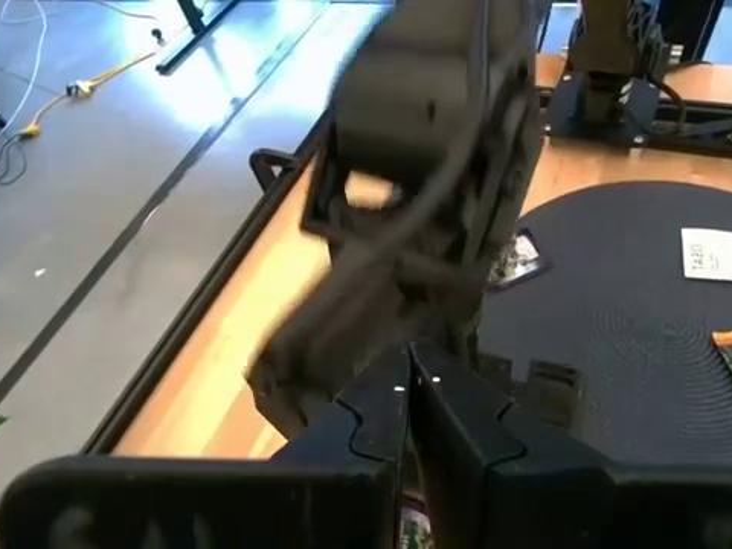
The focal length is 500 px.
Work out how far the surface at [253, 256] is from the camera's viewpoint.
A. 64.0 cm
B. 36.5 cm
A. 64.0 cm
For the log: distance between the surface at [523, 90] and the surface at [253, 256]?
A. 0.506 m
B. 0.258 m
A. 0.506 m
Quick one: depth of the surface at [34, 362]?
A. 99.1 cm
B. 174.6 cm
B. 174.6 cm
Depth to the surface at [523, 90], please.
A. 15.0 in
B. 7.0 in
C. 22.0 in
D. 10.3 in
B. 7.0 in
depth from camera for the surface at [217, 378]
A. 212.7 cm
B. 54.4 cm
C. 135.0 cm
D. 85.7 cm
B. 54.4 cm
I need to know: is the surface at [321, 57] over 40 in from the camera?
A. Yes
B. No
A. Yes
